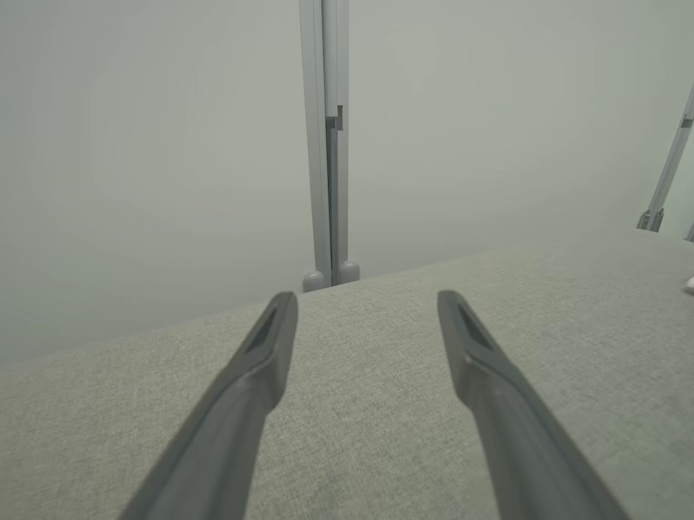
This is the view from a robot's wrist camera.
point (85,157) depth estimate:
44.2cm
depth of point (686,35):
77.8cm
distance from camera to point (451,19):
56.3cm
